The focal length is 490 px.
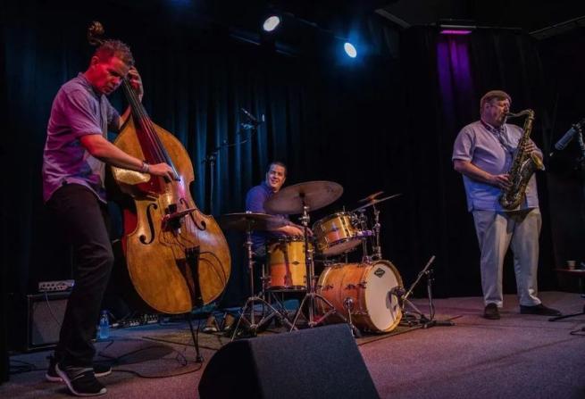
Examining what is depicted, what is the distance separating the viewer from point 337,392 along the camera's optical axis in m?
1.55

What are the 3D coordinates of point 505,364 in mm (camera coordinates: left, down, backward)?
(-1149, 889, -2641)

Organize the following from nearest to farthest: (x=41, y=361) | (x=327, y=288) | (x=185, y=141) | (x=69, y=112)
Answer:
(x=69, y=112) → (x=41, y=361) → (x=327, y=288) → (x=185, y=141)

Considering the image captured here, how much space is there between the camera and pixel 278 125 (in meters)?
7.09

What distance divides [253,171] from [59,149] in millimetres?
4186

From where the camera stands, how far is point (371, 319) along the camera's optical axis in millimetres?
3889

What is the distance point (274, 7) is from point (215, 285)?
4080mm

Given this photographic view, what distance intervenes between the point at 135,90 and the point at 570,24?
7.47m

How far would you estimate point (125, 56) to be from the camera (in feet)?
9.22

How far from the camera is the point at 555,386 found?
2166mm

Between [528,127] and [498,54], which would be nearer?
[528,127]

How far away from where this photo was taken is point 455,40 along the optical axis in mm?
7535

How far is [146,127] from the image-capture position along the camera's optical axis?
117 inches

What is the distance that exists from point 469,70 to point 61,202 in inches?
258

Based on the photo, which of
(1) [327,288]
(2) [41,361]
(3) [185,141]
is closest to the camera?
(2) [41,361]

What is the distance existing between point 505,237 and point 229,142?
3.59 metres

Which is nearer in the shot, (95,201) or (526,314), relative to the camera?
(95,201)

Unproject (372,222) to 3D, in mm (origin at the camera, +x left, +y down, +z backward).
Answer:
(-1223, 353, -7469)

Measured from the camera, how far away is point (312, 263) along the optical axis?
4059mm

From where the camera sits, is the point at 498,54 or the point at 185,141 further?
the point at 498,54

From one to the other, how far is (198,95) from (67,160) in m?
3.73

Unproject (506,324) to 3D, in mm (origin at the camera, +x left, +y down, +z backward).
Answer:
(-1751, 1021, -4008)

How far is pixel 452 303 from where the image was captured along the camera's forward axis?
6.11 metres
